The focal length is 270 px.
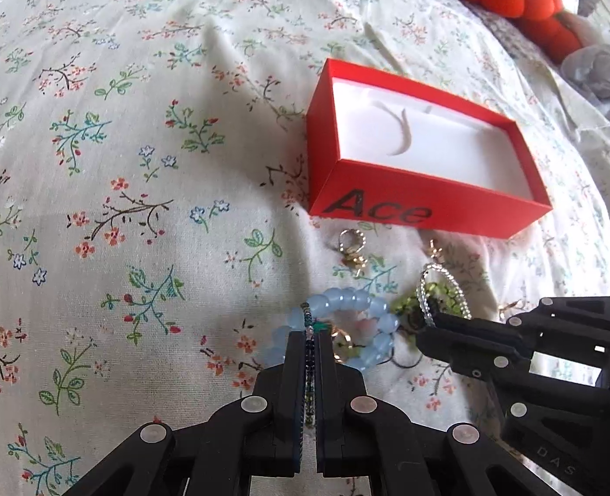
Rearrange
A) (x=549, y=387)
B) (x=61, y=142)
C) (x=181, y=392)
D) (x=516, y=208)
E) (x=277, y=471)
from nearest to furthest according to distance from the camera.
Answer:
(x=277, y=471), (x=549, y=387), (x=181, y=392), (x=61, y=142), (x=516, y=208)

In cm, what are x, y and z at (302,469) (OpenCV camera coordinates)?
(-0.2, 11.2, 13.6)

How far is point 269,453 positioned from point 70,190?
18.0 cm

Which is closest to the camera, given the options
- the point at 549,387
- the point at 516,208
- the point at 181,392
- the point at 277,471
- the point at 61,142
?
the point at 277,471

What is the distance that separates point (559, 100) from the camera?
43.6cm

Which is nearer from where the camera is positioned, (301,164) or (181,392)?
(181,392)

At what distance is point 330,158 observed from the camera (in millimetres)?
167

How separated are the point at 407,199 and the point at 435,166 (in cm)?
4.1

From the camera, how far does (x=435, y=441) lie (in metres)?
0.066

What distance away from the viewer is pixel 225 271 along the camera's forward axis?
0.561ft

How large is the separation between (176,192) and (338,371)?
138 mm

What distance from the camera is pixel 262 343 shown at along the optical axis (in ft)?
0.536

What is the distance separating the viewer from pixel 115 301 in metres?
0.142

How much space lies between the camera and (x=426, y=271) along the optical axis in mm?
208

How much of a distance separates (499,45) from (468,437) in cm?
65.3

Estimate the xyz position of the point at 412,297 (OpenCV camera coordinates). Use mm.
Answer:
(70, 32, 199)

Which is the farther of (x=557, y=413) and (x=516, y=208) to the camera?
(x=516, y=208)

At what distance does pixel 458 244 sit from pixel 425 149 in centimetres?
7.5

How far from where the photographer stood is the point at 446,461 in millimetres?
59

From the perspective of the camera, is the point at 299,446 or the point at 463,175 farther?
the point at 463,175

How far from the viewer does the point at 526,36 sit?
58.7 centimetres

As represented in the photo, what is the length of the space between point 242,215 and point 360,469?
0.150 meters

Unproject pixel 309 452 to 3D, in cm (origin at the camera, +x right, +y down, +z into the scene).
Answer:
(0.2, 10.4, 14.0)
